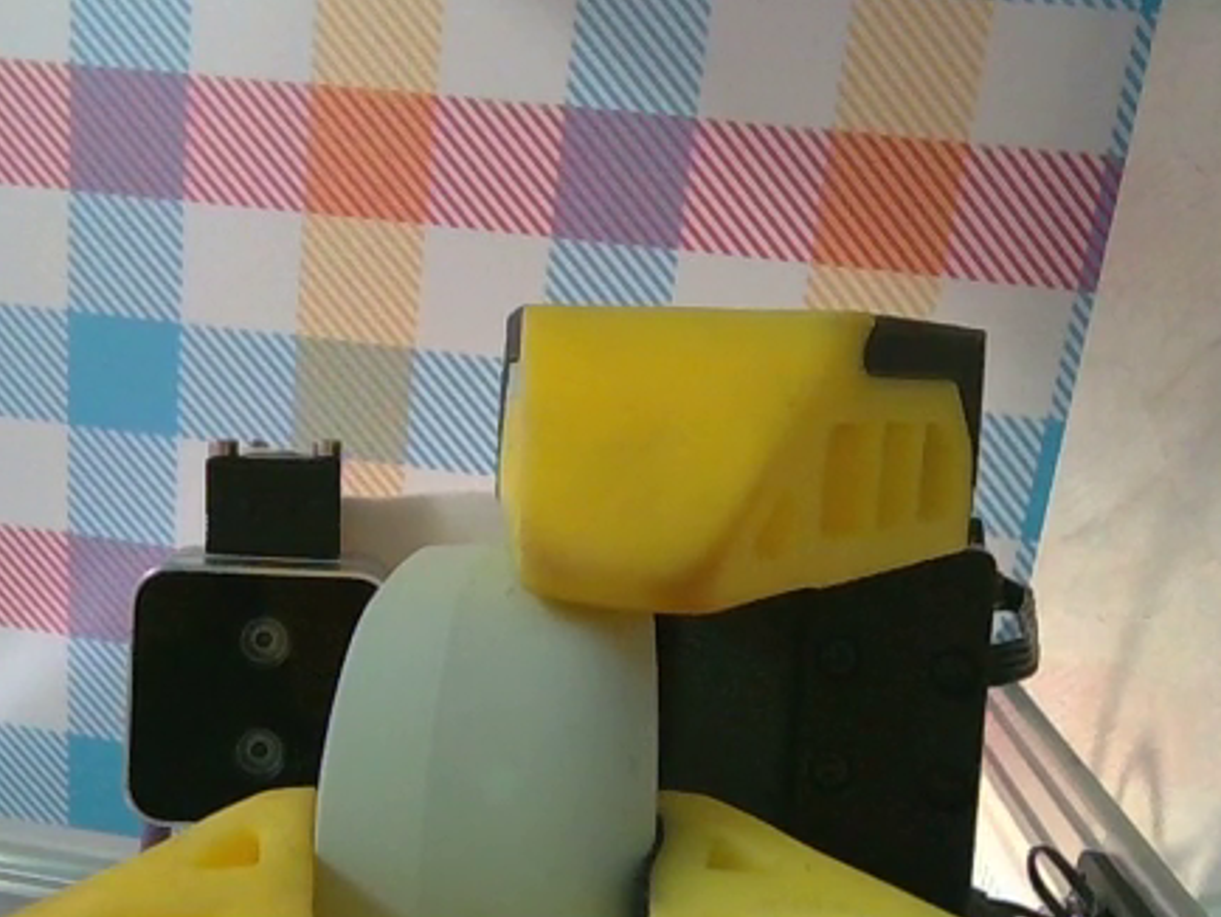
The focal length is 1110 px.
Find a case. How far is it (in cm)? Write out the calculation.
Location: (482, 808)
Edges: (316, 807), (656, 807)
Span in pixels = 656 − 316 = 340 px
True span ≈ 2.6 cm
Distance from the camera = focal length × true span / span in pixels = 1110 × 2.6 / 340 = 8.5 cm
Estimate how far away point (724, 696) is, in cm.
15.9
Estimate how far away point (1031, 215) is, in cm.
71.9
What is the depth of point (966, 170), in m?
0.717
